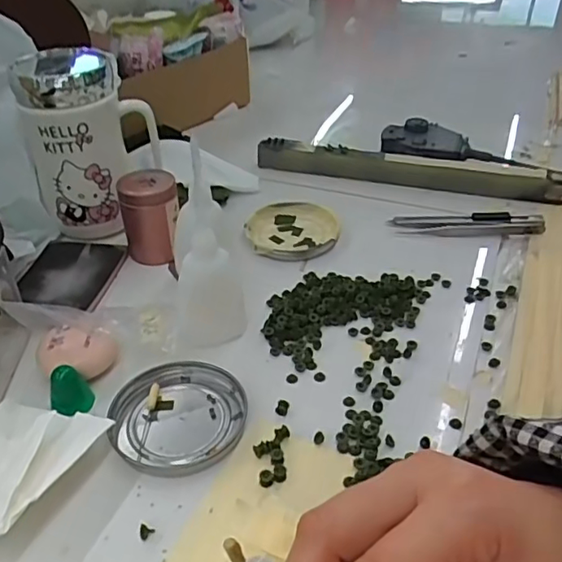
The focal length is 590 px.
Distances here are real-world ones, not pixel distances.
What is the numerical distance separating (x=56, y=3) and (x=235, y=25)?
8.74 inches

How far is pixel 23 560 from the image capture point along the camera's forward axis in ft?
0.912

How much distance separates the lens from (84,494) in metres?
0.303

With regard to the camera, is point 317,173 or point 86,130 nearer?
point 86,130

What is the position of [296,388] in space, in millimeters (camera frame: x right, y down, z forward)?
(10, 67, 366)

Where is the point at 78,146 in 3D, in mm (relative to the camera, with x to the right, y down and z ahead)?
(-155, -103, 452)

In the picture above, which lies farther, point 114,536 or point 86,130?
point 86,130

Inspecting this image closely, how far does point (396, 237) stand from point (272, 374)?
7.50 inches

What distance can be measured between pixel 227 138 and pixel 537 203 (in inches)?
14.55

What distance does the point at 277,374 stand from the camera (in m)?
0.377

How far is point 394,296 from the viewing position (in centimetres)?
42.9

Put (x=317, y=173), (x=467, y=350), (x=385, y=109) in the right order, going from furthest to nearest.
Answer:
1. (x=385, y=109)
2. (x=317, y=173)
3. (x=467, y=350)

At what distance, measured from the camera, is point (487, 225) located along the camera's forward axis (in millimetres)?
506

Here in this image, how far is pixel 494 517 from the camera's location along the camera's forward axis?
17.6 centimetres

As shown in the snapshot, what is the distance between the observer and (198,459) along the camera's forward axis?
1.056ft

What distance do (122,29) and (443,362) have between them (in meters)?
0.476

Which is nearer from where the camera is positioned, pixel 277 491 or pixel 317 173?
pixel 277 491

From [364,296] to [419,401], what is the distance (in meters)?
0.099

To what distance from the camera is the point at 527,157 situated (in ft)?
2.079

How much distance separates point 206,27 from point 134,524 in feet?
1.822

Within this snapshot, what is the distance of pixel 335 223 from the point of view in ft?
1.693

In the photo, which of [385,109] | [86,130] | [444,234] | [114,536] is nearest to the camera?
[114,536]

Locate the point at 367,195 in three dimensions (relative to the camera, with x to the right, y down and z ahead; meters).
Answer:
(0.083, -0.082, 0.568)
